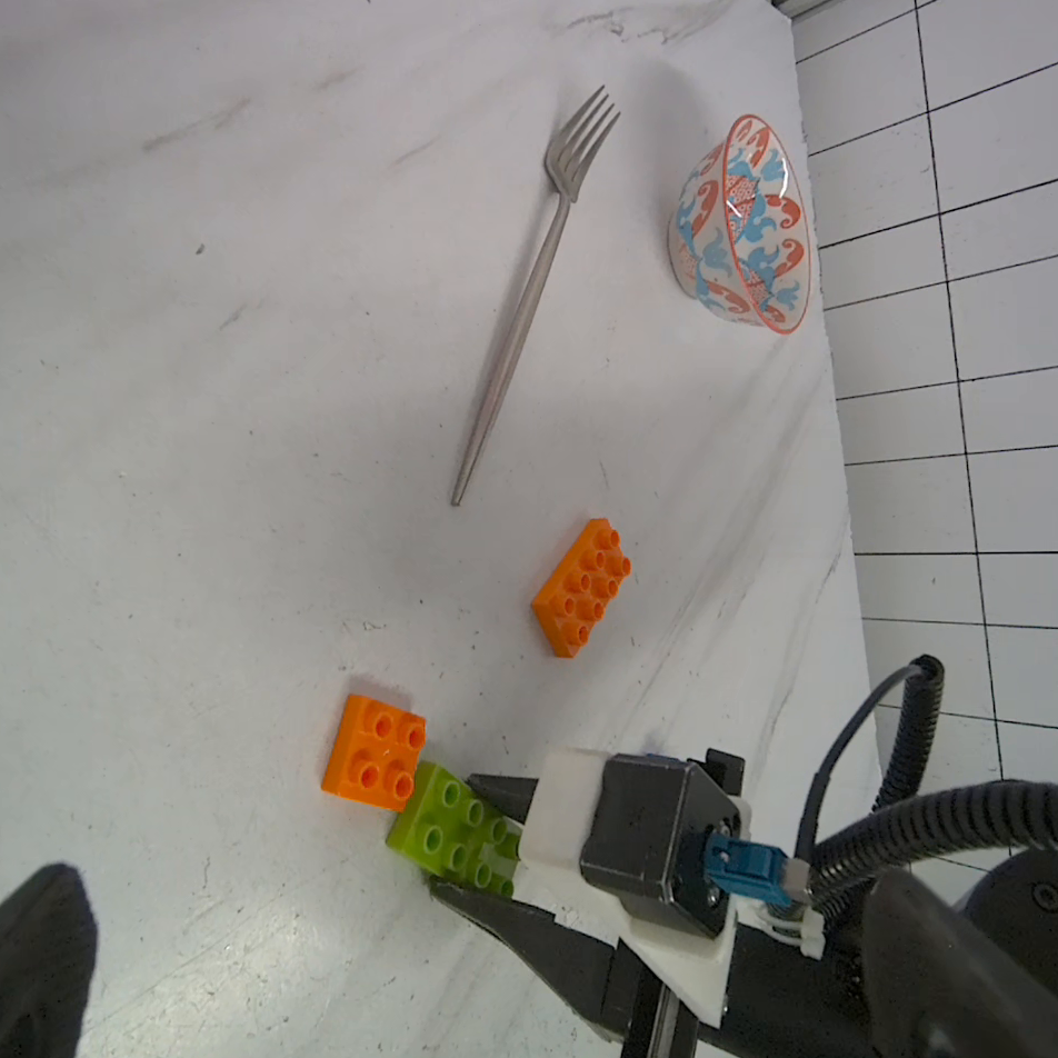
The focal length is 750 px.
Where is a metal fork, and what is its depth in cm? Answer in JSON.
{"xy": [518, 319], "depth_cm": 34.6}
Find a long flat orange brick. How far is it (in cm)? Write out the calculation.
Pixel: (582, 587)
Edge pixels: (548, 639), (618, 534)
Size in pixels = √((618 − 548)² + (639 − 534)²) = 126 px
Actual size ≈ 6.3 cm
Depth = focal length × actual size / size in pixels = 750 × 6.3 / 126 = 37.5 cm
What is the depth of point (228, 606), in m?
0.237
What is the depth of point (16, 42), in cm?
20.4
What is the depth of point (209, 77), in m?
0.246
